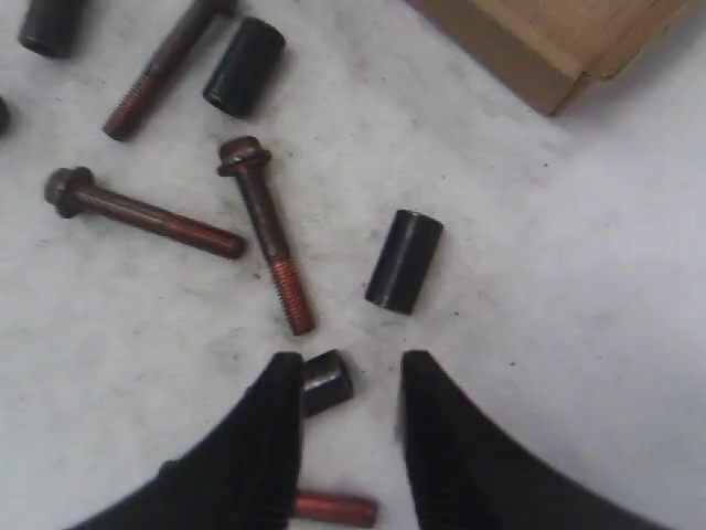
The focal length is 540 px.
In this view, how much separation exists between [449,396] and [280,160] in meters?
0.13

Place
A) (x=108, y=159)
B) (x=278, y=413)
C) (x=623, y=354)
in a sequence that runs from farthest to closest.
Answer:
1. (x=108, y=159)
2. (x=623, y=354)
3. (x=278, y=413)

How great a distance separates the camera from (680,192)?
191mm

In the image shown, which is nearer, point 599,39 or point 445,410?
point 445,410

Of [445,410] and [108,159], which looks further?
[108,159]

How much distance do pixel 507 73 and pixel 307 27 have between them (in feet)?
0.26

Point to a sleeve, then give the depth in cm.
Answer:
[327, 382], 18.0 cm

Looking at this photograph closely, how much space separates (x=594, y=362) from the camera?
18.7 cm

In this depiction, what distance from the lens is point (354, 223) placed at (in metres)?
0.20

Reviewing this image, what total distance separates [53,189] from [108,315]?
49mm

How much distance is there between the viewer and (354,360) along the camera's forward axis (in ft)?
0.64

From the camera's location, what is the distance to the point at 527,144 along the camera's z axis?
0.648 feet

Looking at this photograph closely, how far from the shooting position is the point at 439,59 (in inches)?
8.04

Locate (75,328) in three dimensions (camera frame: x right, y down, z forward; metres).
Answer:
(-0.104, 0.033, 0.203)

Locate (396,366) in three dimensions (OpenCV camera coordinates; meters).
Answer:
(0.015, 0.045, 0.192)

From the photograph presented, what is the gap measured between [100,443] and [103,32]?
157mm

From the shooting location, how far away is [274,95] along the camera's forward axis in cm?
20.8

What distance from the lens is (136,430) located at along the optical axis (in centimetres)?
19.7
